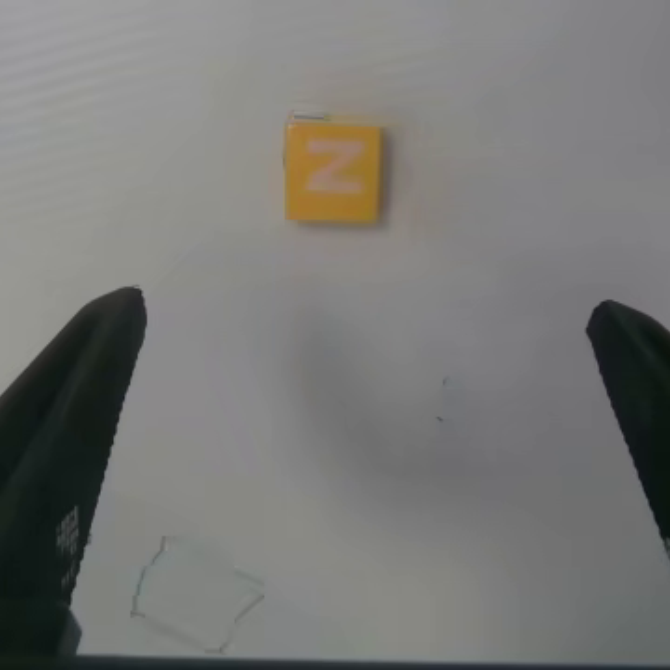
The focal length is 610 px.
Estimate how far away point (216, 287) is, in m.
0.22
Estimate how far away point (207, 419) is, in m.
0.23
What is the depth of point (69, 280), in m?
0.22
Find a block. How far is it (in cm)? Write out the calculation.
Location: (334, 146)
Endpoints: (331, 221), (334, 117)
Size in the image = sqrt((334 - 331)**2 + (221 - 117)**2) = 104 px
Physical size ~ 3.1 cm
Distance = focal length * physical size / size in the image = 610 * 3.1 / 104 = 18.2 cm
